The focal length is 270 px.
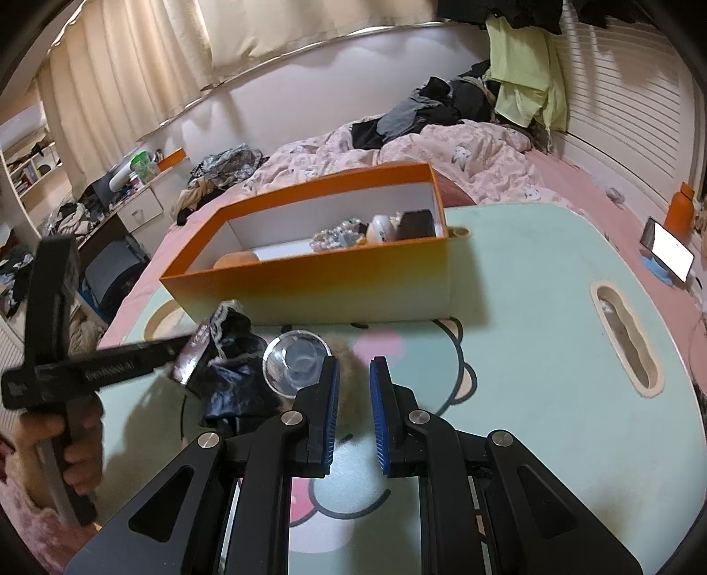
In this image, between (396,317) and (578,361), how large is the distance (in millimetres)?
131

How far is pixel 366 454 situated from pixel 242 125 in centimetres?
162.7

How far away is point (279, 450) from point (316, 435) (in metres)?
0.014

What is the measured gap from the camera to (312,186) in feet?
0.843

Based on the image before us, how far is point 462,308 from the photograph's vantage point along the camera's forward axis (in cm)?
18.2

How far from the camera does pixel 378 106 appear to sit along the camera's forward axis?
1137mm

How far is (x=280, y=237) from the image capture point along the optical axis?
0.307m

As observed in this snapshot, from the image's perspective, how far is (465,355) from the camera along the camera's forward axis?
6.14 inches

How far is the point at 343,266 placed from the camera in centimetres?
15.7

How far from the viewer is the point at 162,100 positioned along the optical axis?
0.958 m

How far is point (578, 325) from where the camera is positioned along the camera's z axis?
0.455 feet

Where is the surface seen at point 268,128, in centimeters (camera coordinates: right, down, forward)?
(-45.5, -92.7, 123.8)

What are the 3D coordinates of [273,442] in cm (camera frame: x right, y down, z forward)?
(-2.1, 4.0, 6.5)

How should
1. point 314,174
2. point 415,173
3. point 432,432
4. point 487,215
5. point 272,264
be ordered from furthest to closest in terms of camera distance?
point 314,174 > point 487,215 > point 415,173 > point 272,264 > point 432,432

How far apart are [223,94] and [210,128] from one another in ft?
0.740

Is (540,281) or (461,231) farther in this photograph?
(461,231)

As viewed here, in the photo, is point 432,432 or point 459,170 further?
point 459,170
